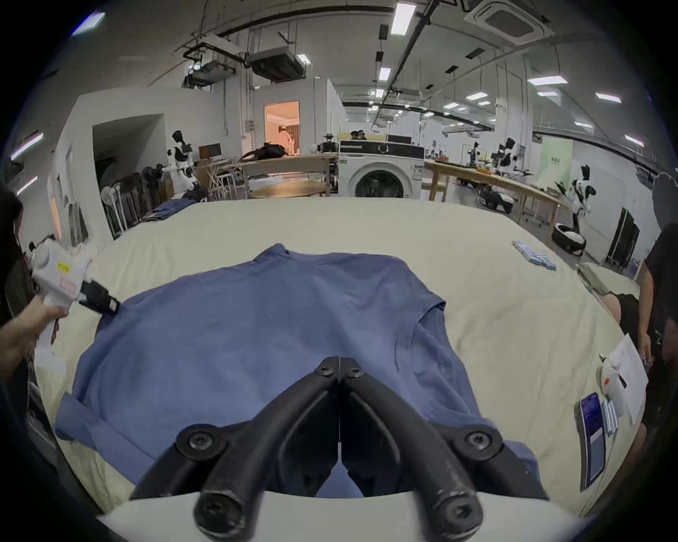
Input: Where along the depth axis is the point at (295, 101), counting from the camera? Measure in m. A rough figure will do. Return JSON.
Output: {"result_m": 4.48}
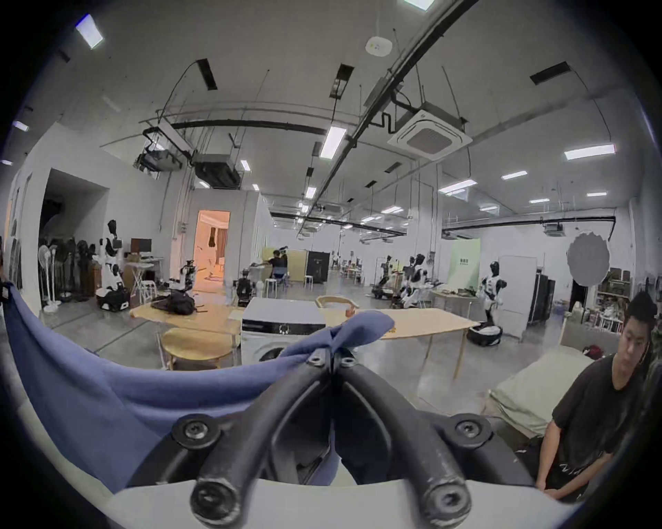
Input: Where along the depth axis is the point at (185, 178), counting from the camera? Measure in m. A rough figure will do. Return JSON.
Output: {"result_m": 4.50}
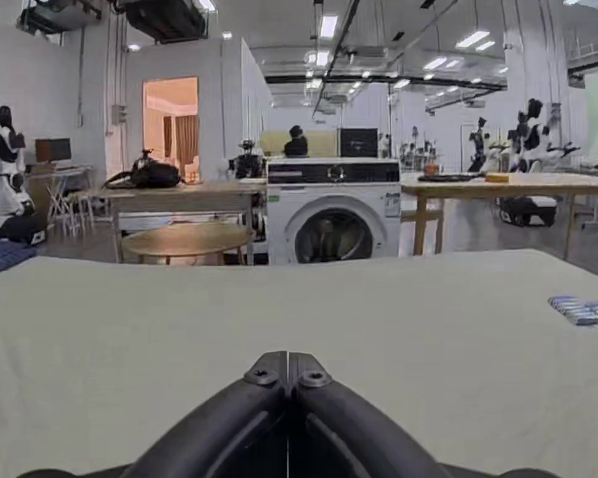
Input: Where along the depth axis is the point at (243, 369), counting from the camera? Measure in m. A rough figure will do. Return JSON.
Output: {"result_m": 0.50}
